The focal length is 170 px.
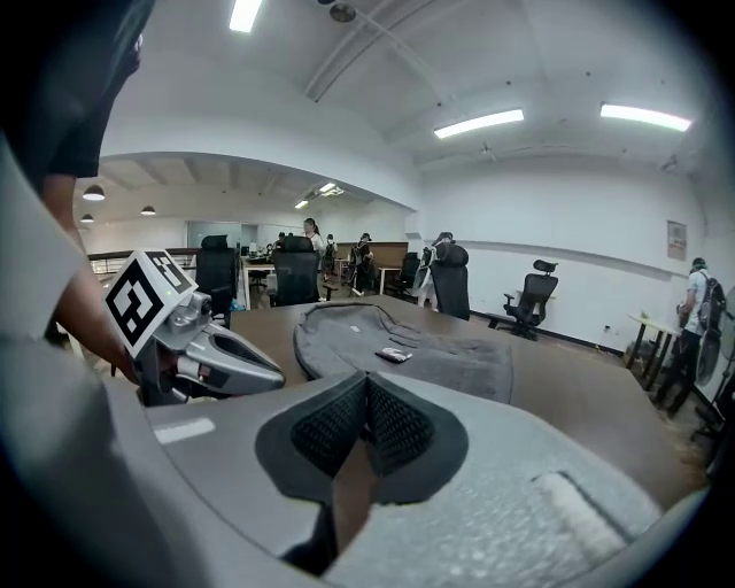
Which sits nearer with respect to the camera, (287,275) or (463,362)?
(463,362)

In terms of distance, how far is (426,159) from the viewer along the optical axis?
3.017 metres

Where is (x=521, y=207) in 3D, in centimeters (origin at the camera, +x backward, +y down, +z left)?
(-219.2, -135.7, -260.4)

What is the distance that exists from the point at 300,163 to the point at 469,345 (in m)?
2.680

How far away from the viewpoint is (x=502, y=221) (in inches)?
98.08

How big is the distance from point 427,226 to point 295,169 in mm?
2833

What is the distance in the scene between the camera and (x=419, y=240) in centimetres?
378.7

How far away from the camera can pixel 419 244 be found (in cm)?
379.3

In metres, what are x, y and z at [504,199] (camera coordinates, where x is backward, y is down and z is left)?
(-2.389, -1.559, -2.417)

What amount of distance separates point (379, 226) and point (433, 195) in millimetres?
1739

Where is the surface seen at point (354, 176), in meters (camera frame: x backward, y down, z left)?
(-2.500, -1.788, 0.213)

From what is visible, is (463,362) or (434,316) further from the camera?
(434,316)

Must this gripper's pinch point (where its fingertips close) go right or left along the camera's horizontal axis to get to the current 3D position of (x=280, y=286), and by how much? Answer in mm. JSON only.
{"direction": "left", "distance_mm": 843}

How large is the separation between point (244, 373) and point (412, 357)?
27.0 centimetres

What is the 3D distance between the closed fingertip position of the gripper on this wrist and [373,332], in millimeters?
340

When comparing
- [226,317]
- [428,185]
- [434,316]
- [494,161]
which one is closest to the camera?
[434,316]

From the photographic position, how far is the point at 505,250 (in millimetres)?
2543

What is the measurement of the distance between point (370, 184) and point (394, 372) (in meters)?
3.093

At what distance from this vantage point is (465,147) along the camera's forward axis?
2.401 meters

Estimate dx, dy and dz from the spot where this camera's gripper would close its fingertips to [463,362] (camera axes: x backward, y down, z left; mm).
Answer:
(-123, 59, -151)

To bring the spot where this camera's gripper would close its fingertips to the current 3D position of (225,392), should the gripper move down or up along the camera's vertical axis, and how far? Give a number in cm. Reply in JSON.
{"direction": "down", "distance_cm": 4.1}

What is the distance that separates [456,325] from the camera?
0.609 metres

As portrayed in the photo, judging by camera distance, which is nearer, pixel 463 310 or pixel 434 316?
pixel 434 316

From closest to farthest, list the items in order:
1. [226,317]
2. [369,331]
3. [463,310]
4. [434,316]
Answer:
[369,331] → [434,316] → [463,310] → [226,317]

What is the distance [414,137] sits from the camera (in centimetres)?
247.0

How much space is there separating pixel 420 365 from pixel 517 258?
3.323 m

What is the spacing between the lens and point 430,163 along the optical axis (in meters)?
3.033
